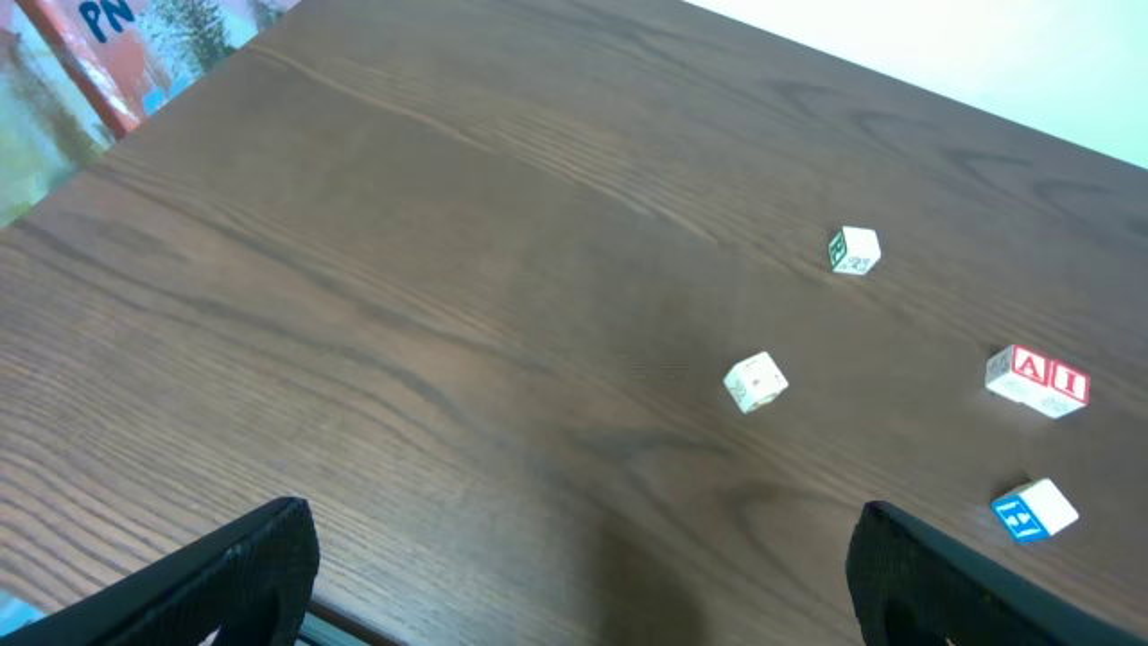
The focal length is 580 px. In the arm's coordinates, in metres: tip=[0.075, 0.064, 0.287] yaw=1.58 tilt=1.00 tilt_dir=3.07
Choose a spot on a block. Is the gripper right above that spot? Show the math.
Block: at (1034, 510)
Going straight down, the gripper lands at: (514, 630)
Error right in the image: about 0.350 m
Error up in the image: about 0.075 m
Image right, in the arm's axes = (cos(yaw), sin(yaw)) = (cos(1.58), sin(1.58)) = (-0.009, 1.000)
Image up, in the arm's axes = (-sin(yaw), cos(yaw)) = (-1.000, -0.009)
Move = error right * image right + error up * image up = 0.350 * (-0.009, 1.000) + 0.075 * (-1.000, -0.009) = (-0.078, 0.349) m
Goal = tip + move = (0.075, 0.064) + (-0.078, 0.349) = (-0.003, 0.413) m
Length of the move = sqrt((-0.078)^2 + 0.349^2) = 0.358 m
Lined up (within 0.02 m)? 0.358 >= 0.02, so no
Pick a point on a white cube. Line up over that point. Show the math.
White cube: at (756, 383)
Going straight down, the gripper lands at: (514, 630)
Error right in the image: about 0.165 m
Error up in the image: about 0.161 m
Image right, in the arm's axes = (cos(yaw), sin(yaw)) = (cos(1.58), sin(1.58)) = (-0.009, 1.000)
Image up, in the arm's axes = (-sin(yaw), cos(yaw)) = (-1.000, -0.009)
Move = error right * image right + error up * image up = 0.165 * (-0.009, 1.000) + 0.161 * (-1.000, -0.009) = (-0.162, 0.164) m
Goal = tip + move = (0.075, 0.064) + (-0.162, 0.164) = (-0.087, 0.228) m
Length of the move = sqrt((-0.162)^2 + 0.164^2) = 0.231 m
Lined up to begin with (within 0.02 m)? 0.231 >= 0.02, so no
